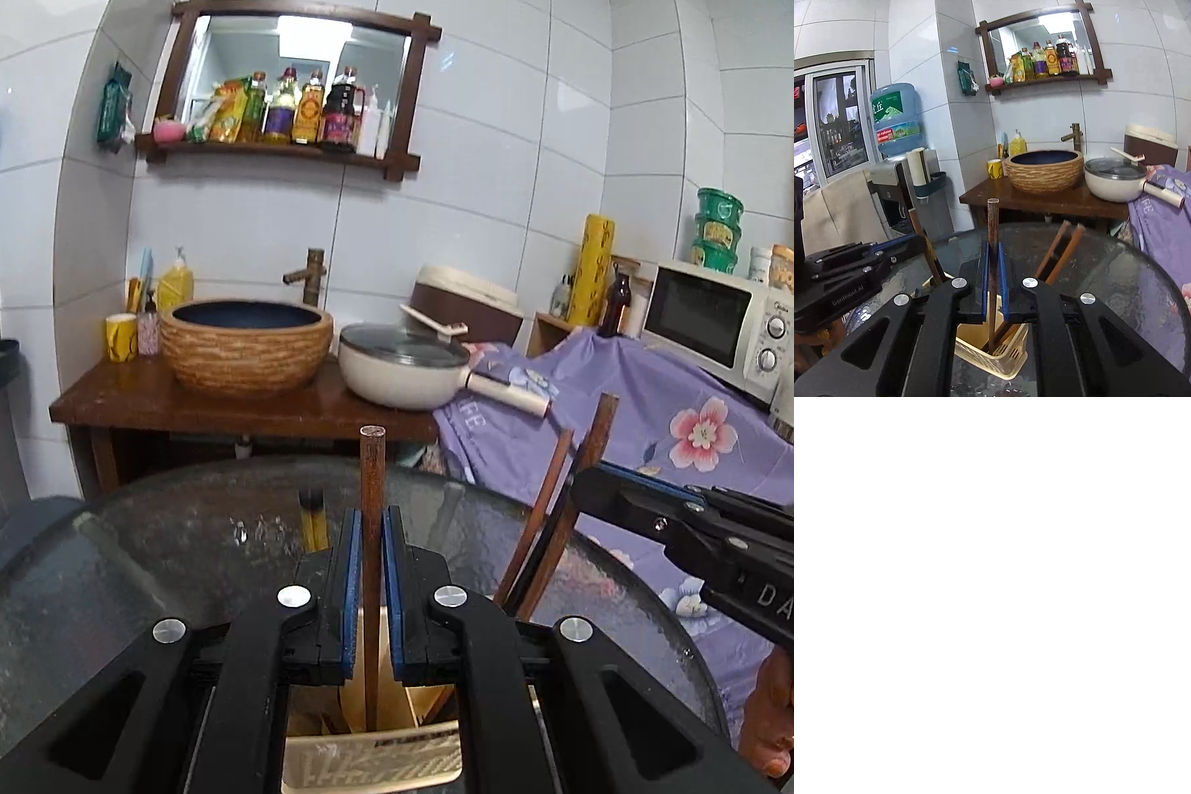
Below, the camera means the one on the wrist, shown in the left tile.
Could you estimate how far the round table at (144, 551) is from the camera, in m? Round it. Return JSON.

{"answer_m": 0.35}

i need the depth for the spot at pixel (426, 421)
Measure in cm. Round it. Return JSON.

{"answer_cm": 82}

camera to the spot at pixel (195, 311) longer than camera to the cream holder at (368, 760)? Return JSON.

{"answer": true}

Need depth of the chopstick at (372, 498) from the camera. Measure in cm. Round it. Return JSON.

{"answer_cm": 12}

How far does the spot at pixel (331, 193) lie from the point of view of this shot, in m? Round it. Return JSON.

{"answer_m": 1.00}

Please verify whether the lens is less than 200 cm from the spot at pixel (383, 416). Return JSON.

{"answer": true}

